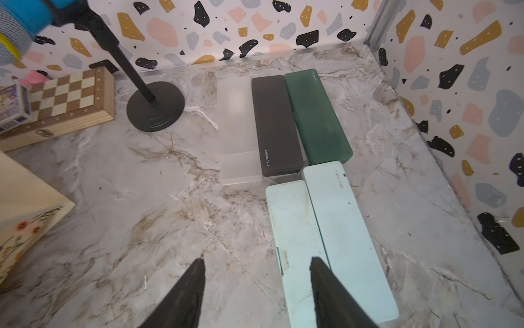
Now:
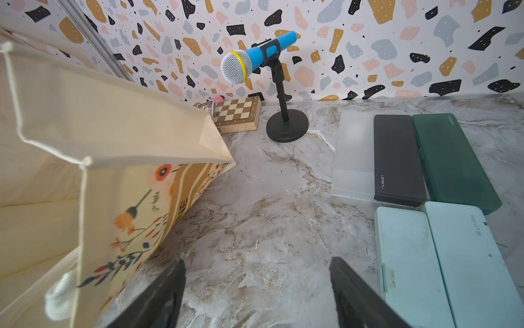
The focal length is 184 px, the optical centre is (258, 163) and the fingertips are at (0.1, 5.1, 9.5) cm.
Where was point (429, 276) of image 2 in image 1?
[312, 243]
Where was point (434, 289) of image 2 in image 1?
[318, 254]
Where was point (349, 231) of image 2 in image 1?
[245, 220]
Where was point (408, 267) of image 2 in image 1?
[297, 241]
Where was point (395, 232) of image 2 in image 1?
[283, 209]
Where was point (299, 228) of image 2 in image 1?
[194, 238]
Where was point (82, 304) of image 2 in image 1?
out of view
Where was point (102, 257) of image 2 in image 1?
out of view
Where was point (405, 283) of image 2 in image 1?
[296, 259]
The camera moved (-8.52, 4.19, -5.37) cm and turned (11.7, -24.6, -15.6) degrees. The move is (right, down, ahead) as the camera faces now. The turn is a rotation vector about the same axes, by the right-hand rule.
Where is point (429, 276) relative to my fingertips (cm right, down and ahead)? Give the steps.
In image 1: (312, 243)
Lens distortion: small
With the camera's turn undone = (312, 243) rotated by (-11.7, 24.6, 15.6) degrees = (391, 353)
Parallax in y = 353 - 276 = 77 px
Pixels from centre = 353 - 163 = 190 px
Depth = (focal length × move down - pixels from centre × move ahead) / parallax = (184 × 4.19 - 190 × (-5.37)) / 77 = (770.96 - (-1020.3)) / 77 = 1791.26 / 77 = 23.3 cm
Right of the camera ≈ 21.9 cm
Down from the camera ≈ 13.5 cm
From the fingertips = (right, down, depth) - fingertips = (21.9, 13.5, 23.3) - (0.1, 5.1, 9.5) = (21.8, 8.4, 13.8) cm
Between the fingers? no
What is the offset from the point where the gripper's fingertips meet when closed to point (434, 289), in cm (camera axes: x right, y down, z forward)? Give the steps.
In image 1: (318, 254)
Lens distortion: small
With the camera's turn undone = (318, 254) rotated by (-11.7, 24.6, 15.6) degrees = (398, 376)
Parallax in y = 376 - 289 = 87 px
Pixels from centre = 376 - 163 = 213 px
Depth = (focal length × move down - pixels from centre × move ahead) / parallax = (184 × 4.19 - 213 × (-5.37)) / 87 = (770.96 - (-1143.81)) / 87 = 1914.77 / 87 = 22.0 cm
Right of the camera ≈ 21.2 cm
Down from the camera ≈ 14.2 cm
From the fingertips = (right, down, depth) - fingertips = (21.2, 14.2, 22.0) - (0.1, 5.1, 9.5) = (21.1, 9.1, 12.5) cm
Between the fingers? no
